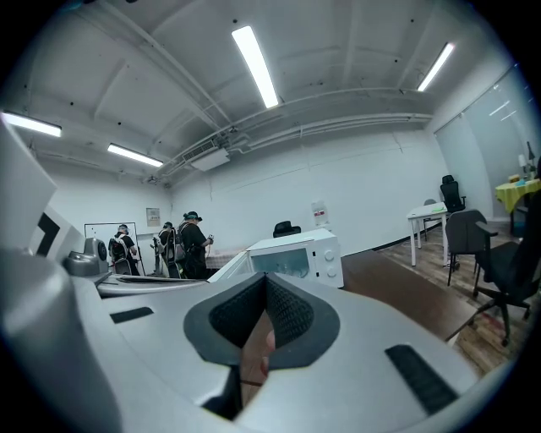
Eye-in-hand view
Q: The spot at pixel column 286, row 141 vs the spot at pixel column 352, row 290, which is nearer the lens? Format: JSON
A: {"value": "spot at pixel column 352, row 290"}
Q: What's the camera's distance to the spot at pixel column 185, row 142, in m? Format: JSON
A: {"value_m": 2.61}
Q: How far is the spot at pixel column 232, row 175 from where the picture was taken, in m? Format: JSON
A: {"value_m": 3.15}
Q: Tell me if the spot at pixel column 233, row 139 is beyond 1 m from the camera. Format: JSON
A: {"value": true}
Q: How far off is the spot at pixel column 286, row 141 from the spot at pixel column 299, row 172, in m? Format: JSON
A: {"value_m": 0.87}
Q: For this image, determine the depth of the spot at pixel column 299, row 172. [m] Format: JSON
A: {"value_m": 2.71}
